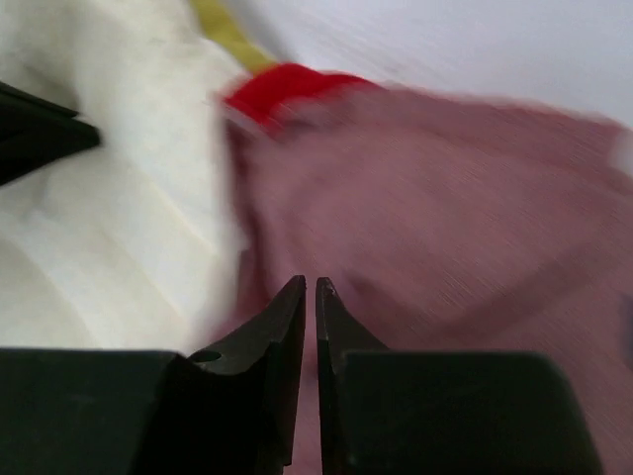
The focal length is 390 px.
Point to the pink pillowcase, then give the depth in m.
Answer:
(444, 218), 0.174 m

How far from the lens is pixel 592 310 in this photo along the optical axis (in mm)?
158

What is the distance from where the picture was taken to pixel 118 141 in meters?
0.242

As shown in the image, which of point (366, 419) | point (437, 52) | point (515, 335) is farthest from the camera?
point (437, 52)

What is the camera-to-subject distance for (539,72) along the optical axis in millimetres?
213

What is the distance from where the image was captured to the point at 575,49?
0.677 feet

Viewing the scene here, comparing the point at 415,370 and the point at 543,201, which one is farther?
the point at 543,201

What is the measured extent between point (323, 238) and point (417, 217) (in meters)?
0.045

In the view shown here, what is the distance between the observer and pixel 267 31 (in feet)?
0.874

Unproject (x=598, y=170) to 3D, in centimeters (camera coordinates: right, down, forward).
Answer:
(12.3, -2.7, 16.8)

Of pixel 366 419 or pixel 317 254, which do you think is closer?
pixel 366 419

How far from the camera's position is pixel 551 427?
0.030 metres

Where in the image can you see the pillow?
(100, 228)

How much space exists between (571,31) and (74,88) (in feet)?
0.975

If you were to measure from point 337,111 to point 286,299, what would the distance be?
0.119 m

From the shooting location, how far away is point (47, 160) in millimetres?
244

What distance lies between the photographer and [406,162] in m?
0.187

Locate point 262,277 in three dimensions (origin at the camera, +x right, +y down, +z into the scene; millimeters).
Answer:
(-29, 23, 200)

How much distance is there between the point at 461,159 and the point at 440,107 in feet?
0.098
